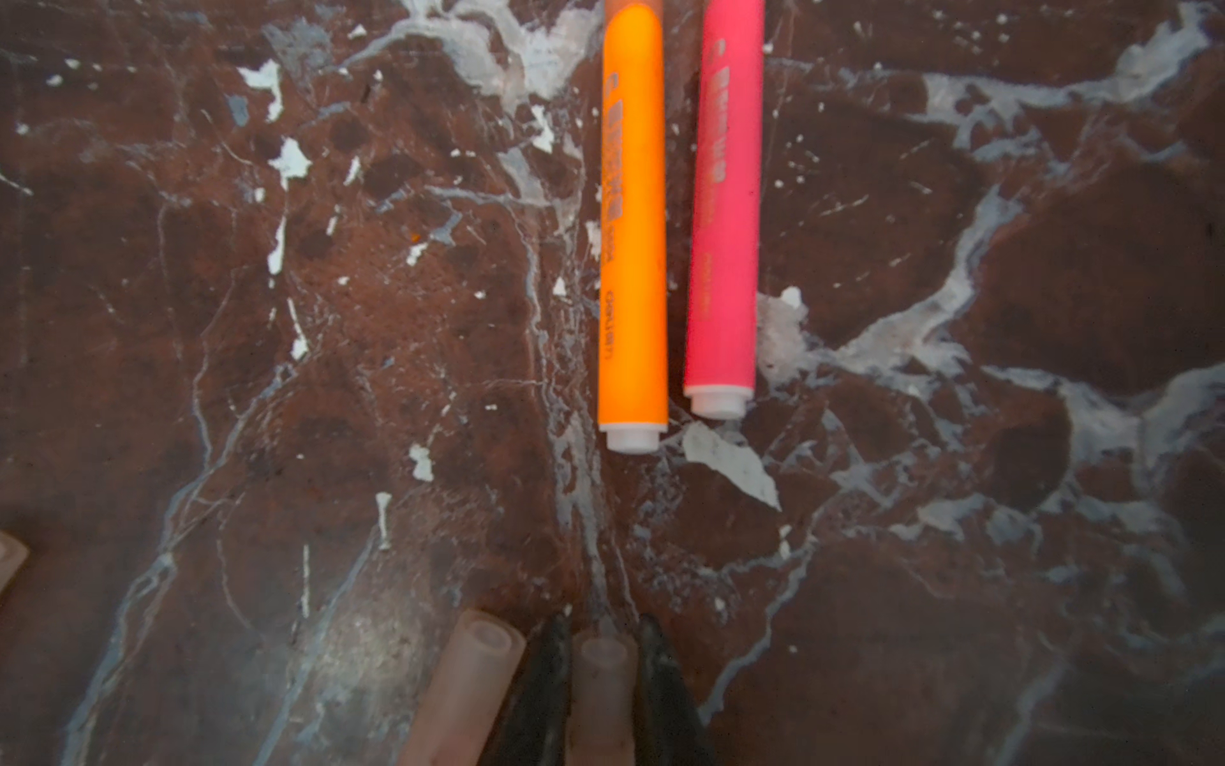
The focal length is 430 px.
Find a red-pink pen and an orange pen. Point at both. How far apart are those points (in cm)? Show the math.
Red-pink pen: at (723, 212), depth ≈ 9.9 cm
Orange pen: at (633, 232), depth ≈ 9.7 cm
Offset in the image plane ≈ 2.1 cm
Depth offset = 9.9 - 9.7 = 0.2 cm
Total distance = √(offset in the image plane² + depth offset²) = √(2.1² + 0.2²) = 2.1 cm
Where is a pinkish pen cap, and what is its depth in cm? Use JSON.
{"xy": [601, 690], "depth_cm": 9.4}
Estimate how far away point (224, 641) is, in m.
0.10
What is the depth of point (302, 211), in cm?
11.1
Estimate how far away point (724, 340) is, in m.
0.10
